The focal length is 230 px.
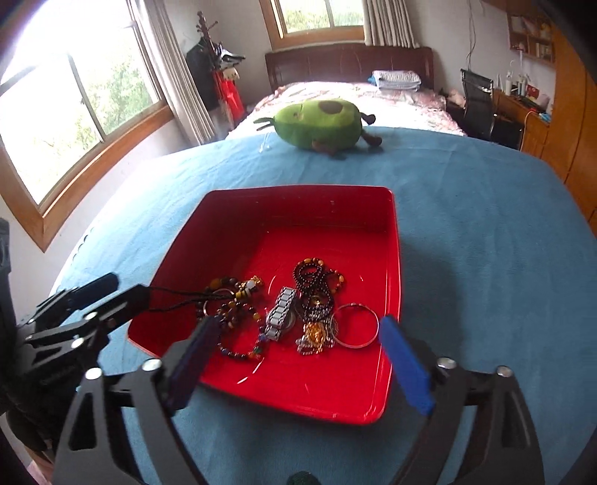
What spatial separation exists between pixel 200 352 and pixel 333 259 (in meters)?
0.211

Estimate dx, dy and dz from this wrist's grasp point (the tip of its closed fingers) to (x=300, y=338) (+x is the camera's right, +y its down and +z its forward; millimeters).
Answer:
(1, 47, 90)

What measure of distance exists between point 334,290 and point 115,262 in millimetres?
444

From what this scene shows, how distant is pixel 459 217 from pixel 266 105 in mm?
2150

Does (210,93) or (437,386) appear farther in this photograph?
(210,93)

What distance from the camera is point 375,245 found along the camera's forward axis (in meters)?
0.274

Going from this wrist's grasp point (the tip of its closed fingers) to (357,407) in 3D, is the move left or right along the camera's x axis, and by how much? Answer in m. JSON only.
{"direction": "right", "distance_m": 0.052}

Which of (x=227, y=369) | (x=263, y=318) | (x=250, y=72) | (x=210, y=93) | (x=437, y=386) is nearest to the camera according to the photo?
(x=437, y=386)

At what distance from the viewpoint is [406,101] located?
148.1 centimetres

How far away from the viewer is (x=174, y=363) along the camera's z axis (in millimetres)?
68

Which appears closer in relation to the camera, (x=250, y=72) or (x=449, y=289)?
(x=449, y=289)

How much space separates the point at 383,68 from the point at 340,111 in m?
2.236

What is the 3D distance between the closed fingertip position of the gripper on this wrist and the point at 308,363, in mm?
102

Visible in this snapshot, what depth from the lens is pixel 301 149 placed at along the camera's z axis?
45.9cm

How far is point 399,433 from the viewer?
0.144 metres

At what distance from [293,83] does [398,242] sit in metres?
2.517

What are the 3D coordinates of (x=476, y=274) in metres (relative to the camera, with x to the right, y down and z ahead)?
(0.215, 0.023, 0.217)

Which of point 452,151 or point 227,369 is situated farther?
point 452,151

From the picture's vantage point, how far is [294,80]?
6.552ft

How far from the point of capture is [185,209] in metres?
0.415

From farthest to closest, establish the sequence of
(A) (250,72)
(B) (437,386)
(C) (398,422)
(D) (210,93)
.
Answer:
(A) (250,72), (D) (210,93), (C) (398,422), (B) (437,386)

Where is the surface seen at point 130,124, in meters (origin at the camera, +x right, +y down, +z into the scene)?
(-1.266, -0.981, 1.165)

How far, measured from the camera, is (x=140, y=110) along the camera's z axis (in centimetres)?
124.2

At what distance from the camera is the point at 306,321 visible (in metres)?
0.224

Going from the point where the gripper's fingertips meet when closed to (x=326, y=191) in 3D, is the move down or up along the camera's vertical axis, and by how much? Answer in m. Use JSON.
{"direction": "up", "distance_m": 0.111}

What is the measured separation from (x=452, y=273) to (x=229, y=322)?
26.3 cm

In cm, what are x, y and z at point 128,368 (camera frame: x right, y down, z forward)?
(-23.3, 15.6, 22.2)
